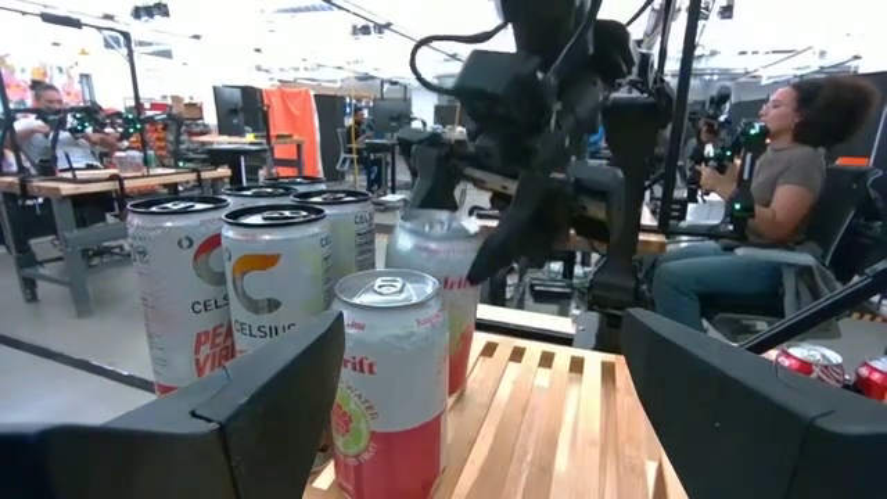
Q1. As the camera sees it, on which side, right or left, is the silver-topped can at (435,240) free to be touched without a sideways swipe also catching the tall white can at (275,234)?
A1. right

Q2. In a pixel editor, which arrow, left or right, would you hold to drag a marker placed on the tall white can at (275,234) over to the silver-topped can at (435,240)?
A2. right

